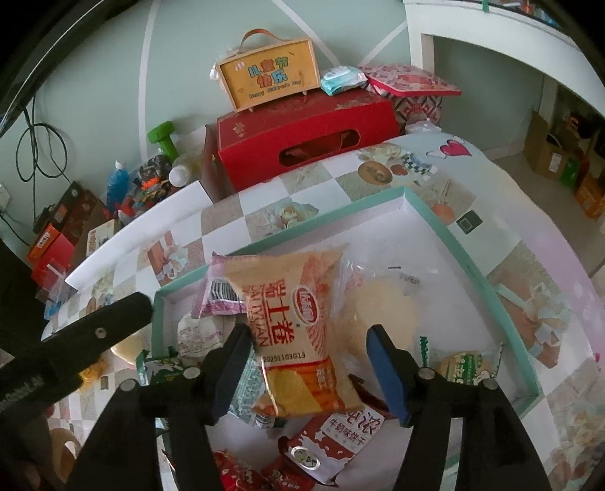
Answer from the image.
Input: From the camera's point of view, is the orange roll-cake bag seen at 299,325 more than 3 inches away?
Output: yes
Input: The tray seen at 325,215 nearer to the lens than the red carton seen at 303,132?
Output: yes
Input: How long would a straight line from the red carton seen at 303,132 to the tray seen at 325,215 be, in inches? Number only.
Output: 8.6
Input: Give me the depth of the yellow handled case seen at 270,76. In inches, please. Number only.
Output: 14.1
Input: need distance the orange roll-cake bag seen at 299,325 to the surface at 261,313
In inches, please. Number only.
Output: 0.8
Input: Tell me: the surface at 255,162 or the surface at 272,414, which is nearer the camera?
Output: surface at 272,414
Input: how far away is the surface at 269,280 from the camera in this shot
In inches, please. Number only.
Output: 4.9
